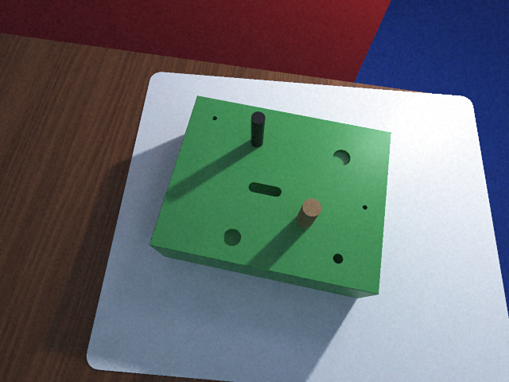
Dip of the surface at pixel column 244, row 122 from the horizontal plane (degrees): 0
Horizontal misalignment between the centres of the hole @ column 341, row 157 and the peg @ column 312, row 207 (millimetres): 70
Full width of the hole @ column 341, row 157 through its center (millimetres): 16
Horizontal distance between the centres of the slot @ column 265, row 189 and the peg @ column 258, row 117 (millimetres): 47
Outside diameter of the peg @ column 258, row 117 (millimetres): 12
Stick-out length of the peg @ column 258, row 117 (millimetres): 41
